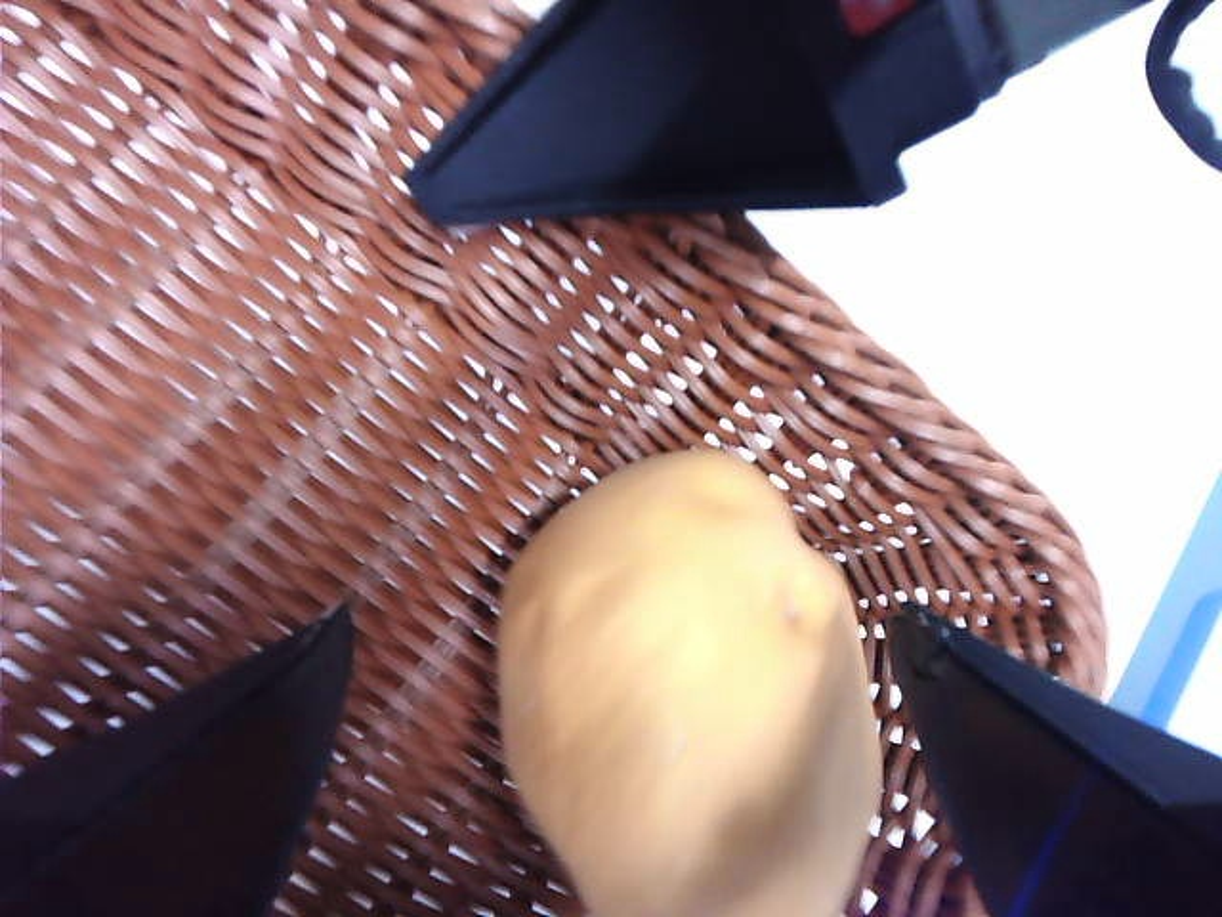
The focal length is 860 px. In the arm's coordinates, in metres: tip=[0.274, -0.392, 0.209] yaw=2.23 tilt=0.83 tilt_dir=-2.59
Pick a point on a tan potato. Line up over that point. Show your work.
Tan potato: at (688, 690)
Going straight down, the gripper lands at: (614, 659)
Gap right in the picture ≈ 0.011 m
Gap up in the picture ≈ -0.005 m
Picture right, in the arm's axes = (cos(yaw), sin(yaw)) = (cos(2.23), sin(2.23)) = (-0.612, 0.790)
Picture up, in the arm's axes = (-sin(yaw), cos(yaw)) = (-0.790, -0.612)
Move = gap right * picture right + gap up * picture up = 0.011 * (-0.612, 0.790) + (-0.005) * (-0.790, -0.612) = (-0.003, 0.012) m
Goal = tip + move = (0.274, -0.392) + (-0.003, 0.012) = (0.271, -0.380) m
Length of the move = sqrt((-0.003)^2 + 0.012^2) = 0.012 m
Lined up before the move (within 0.02 m)? 0.012 < 0.02, so yes
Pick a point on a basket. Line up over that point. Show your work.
Basket: at (251, 383)
Going straight down, the gripper lands at: (614, 659)
Gap right in the picture ≈ -0.077 m
Gap up in the picture ≈ 0.064 m
Picture right, in the arm's axes = (cos(yaw), sin(yaw)) = (cos(2.23), sin(2.23)) = (-0.612, 0.790)
Picture up, in the arm's axes = (-sin(yaw), cos(yaw)) = (-0.790, -0.612)
Move = gap right * picture right + gap up * picture up = -0.077 * (-0.612, 0.790) + 0.064 * (-0.790, -0.612) = (-0.003, -0.100) m
Goal = tip + move = (0.274, -0.392) + (-0.003, -0.100) = (0.271, -0.492) m
Length of the move = sqrt((-0.003)^2 + (-0.100)^2) = 0.100 m
Lined up before the move (within 0.02 m)? 0.100 >= 0.02, so no
